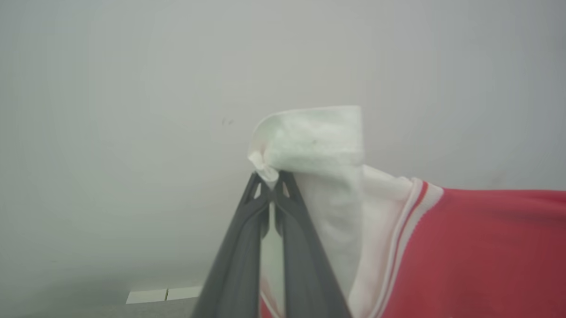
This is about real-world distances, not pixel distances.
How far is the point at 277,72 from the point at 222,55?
0.308ft

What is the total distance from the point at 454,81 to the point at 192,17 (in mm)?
488

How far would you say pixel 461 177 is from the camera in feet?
1.757

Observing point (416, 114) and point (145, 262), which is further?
point (145, 262)

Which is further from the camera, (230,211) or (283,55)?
(230,211)

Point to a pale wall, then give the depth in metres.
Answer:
(122, 107), 0.387 metres

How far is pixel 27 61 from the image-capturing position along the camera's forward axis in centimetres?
33.9

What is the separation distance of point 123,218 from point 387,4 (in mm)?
660

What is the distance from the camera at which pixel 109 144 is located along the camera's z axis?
41.4 cm

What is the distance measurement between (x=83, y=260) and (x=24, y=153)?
251 mm

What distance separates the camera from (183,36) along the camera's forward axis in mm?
352

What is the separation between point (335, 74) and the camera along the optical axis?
403mm

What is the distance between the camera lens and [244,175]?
469 mm

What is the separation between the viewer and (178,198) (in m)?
0.480

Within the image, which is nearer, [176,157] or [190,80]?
[190,80]

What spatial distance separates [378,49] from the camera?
396 mm

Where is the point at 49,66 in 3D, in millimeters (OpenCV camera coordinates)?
(-382, -151, 347)

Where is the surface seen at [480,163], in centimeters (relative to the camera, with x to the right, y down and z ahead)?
(45.9, 1.1, 52.5)
